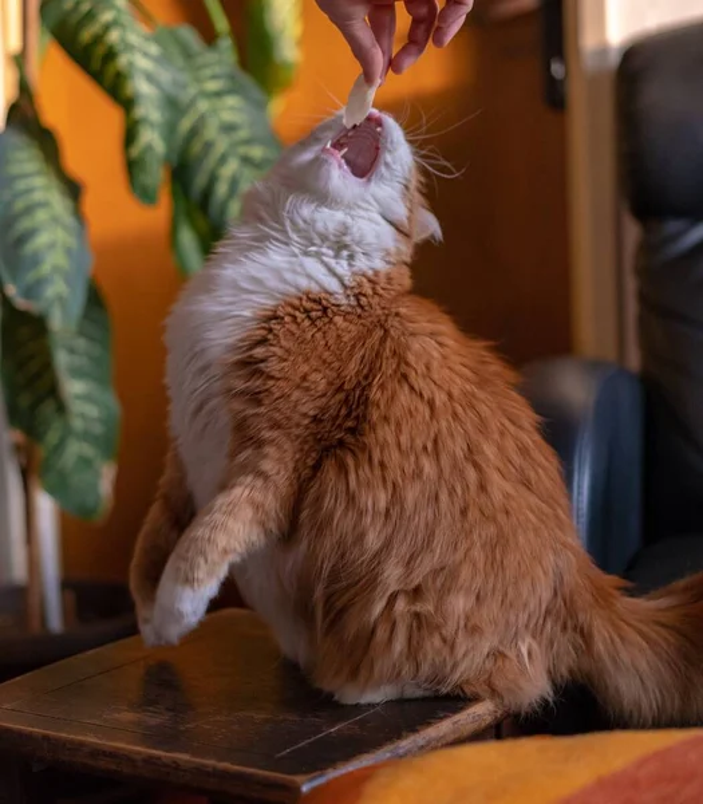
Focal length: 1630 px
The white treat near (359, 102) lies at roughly 109cm from the camera.
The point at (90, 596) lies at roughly 180cm from the camera.
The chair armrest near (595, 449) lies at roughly 137cm from the camera.
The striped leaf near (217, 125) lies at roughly 158cm from the camera.
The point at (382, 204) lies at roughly 112cm from the camera.
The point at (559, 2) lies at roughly 176cm from the camera.
